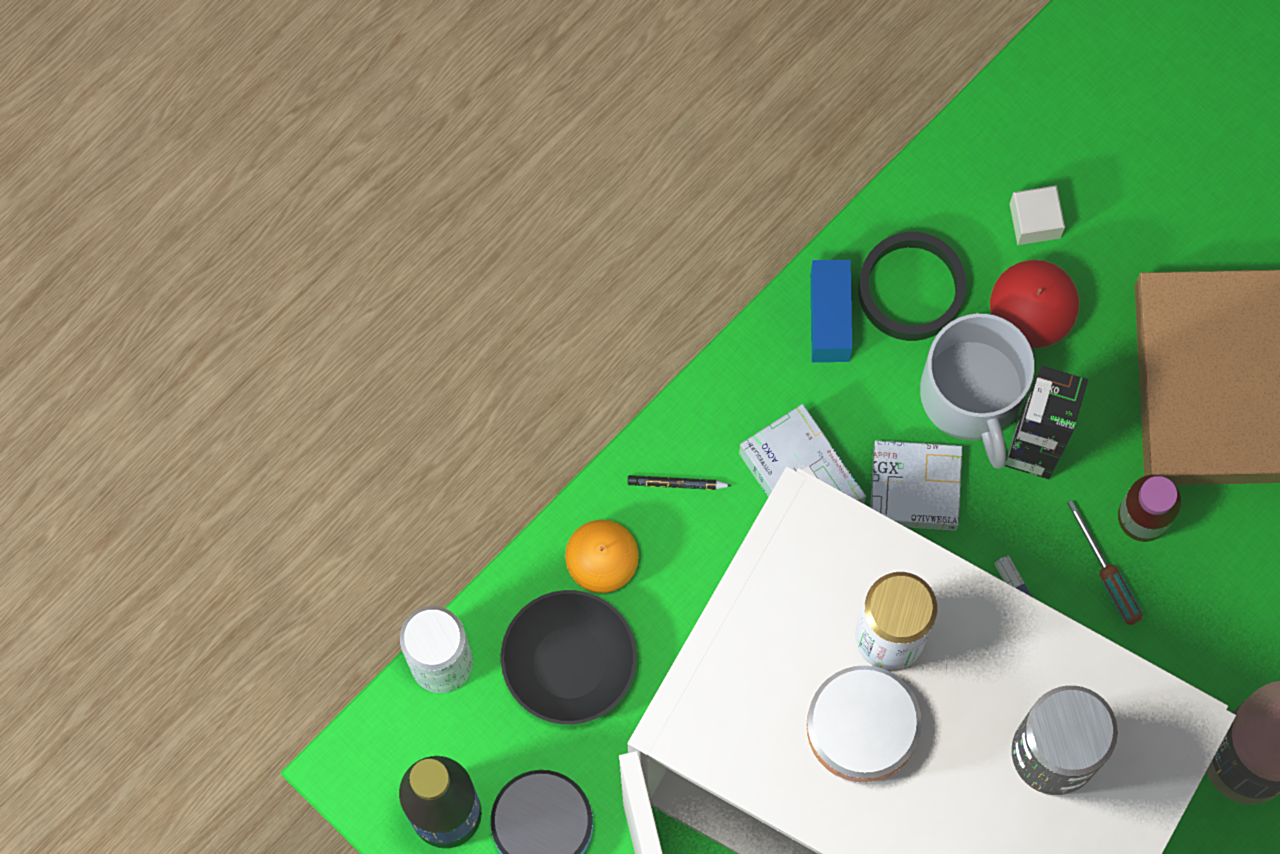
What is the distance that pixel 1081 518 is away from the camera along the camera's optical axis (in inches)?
120.86

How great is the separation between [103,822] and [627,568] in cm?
99.7

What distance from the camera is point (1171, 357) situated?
306.9 centimetres

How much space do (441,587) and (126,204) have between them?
0.552m

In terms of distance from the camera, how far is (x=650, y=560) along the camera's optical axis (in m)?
3.075

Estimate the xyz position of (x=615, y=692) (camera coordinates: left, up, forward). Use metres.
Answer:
(0.021, -0.223, 3.031)

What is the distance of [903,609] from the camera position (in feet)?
8.548

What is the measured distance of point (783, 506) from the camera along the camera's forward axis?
2.759 meters

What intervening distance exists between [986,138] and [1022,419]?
301 mm

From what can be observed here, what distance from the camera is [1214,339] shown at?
3072 mm

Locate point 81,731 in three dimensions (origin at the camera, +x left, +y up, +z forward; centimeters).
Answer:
(59.2, -32.3, 382.2)

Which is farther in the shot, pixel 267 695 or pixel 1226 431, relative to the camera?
pixel 267 695

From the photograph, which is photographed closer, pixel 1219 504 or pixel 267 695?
pixel 1219 504

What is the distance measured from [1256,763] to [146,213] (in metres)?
1.586

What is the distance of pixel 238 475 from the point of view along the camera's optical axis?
388.2 cm

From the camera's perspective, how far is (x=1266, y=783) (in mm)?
2899

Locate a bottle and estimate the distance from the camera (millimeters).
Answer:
(440,801), 2838 millimeters

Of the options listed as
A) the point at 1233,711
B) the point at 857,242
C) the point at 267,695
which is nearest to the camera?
the point at 1233,711
